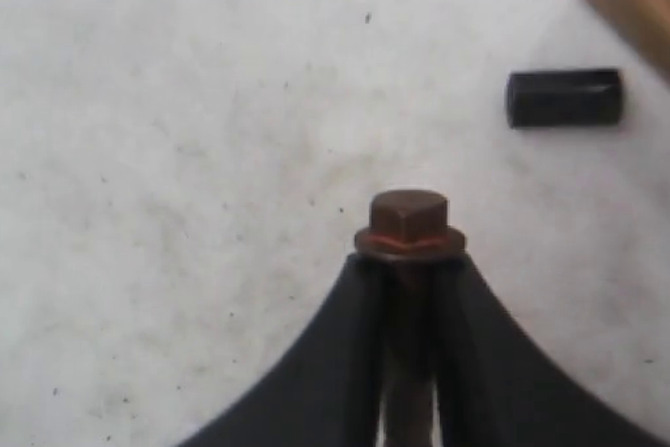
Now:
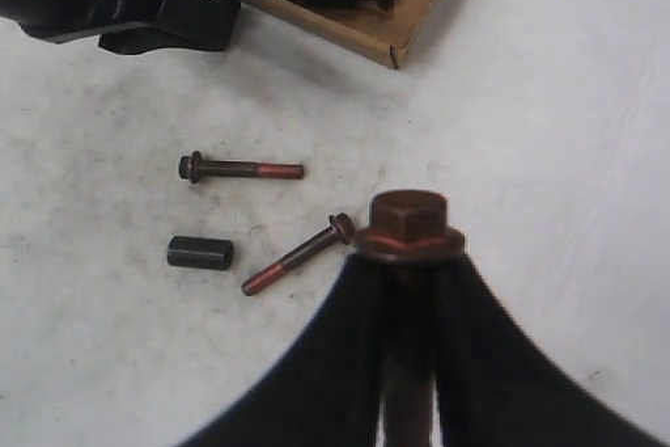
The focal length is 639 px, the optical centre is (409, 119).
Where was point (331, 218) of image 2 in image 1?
out of view
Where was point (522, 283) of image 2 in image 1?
out of view
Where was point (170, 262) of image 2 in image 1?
out of view
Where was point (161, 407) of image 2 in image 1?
out of view
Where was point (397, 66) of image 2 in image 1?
out of view
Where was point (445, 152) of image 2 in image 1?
out of view
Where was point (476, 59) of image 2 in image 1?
out of view
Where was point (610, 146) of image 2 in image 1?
out of view
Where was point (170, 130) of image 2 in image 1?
hidden
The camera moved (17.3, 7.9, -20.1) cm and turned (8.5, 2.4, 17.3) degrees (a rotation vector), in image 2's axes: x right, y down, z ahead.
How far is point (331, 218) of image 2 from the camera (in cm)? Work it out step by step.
Same point in image 1: out of view, so can't triangulate
Depth ≈ 38.7 cm
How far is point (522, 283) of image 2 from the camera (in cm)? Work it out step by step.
Same point in image 1: out of view, so can't triangulate
Depth ≈ 38.4 cm
